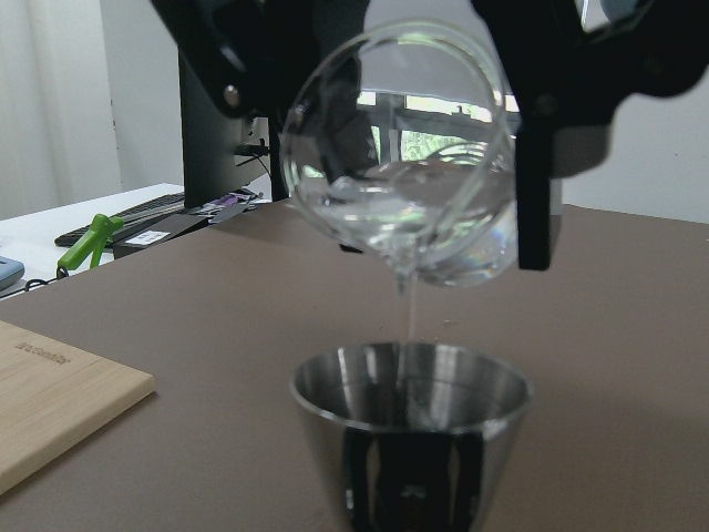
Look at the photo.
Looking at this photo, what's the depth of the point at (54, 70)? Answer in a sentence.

The point at (54, 70) appears at a camera distance of 220.2 cm.

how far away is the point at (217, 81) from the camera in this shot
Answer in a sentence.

The depth at the point at (217, 81) is 12.6 cm.

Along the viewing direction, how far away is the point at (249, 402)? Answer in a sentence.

The distance from the camera to the point at (249, 402) is 46.1 cm.

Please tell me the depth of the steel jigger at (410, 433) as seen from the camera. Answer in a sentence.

Seen from the camera, the steel jigger at (410, 433) lies at a depth of 9.8 cm.

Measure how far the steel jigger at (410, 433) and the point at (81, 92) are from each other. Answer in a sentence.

As the crow flies, the steel jigger at (410, 433) to the point at (81, 92) is 253.4 cm.

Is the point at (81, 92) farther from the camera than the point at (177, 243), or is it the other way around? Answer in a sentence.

Comparing how far the point at (81, 92) and the point at (177, 243) are from the camera, the farther is the point at (81, 92).

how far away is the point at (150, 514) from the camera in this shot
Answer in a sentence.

Relative to the camera, the point at (150, 514) sits at a depth of 34.2 cm.

